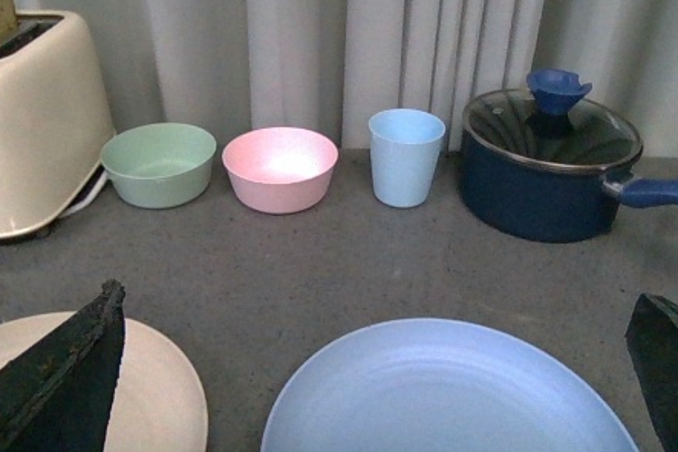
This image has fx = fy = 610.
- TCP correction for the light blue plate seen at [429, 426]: 2.4 inches right, 10.7 inches down
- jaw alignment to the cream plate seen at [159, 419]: 4.4 inches left, 10.2 inches down
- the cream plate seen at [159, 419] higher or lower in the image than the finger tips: lower
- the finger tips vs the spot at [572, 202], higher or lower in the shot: lower
